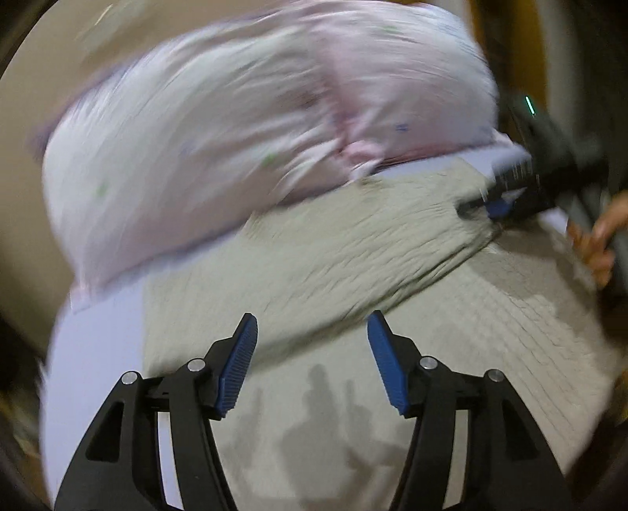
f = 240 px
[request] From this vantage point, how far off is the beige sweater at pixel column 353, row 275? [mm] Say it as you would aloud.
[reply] Two hundred forty-three millimetres.
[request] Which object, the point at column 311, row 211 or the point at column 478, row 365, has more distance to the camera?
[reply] The point at column 311, row 211.
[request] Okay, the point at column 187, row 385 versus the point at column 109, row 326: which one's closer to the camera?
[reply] The point at column 187, row 385.
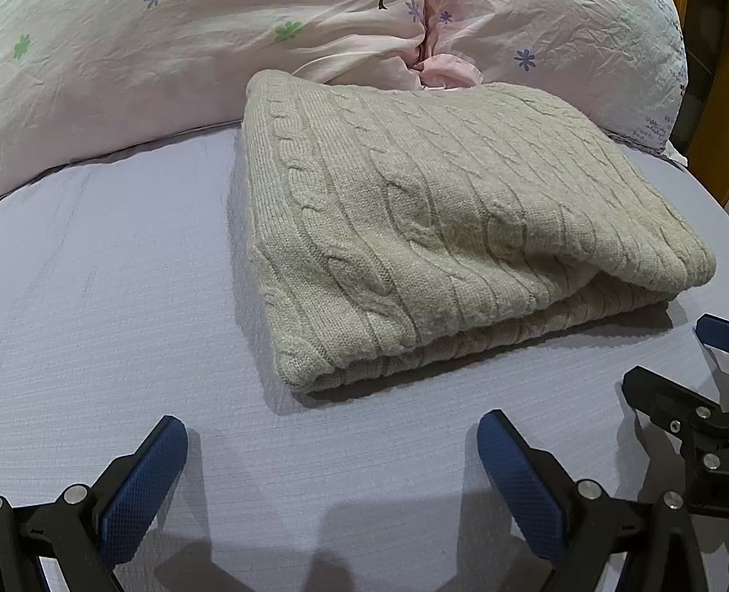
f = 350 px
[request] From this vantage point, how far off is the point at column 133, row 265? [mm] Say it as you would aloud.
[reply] One hundred fifty-five millimetres.
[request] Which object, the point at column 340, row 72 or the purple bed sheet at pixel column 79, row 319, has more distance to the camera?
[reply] The point at column 340, row 72.
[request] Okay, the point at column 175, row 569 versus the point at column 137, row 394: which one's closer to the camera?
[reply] The point at column 175, row 569.
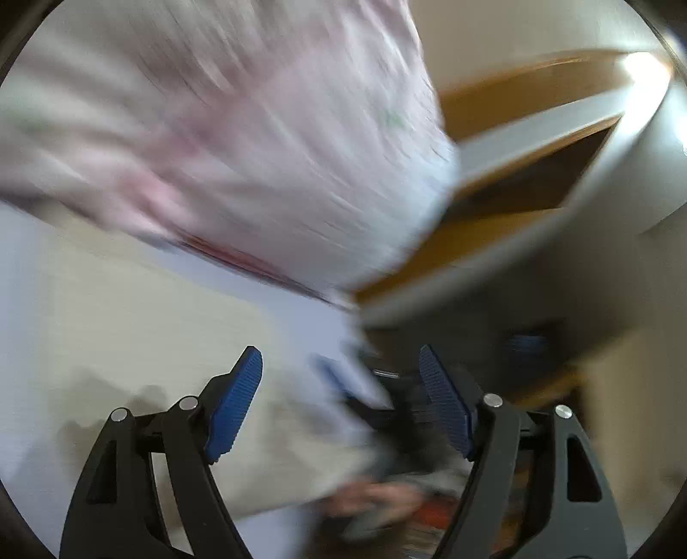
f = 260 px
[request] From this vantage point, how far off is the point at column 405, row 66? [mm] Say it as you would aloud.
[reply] Two hundred forty-three millimetres.
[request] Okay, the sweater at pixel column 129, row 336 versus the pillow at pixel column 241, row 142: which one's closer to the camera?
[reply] The sweater.
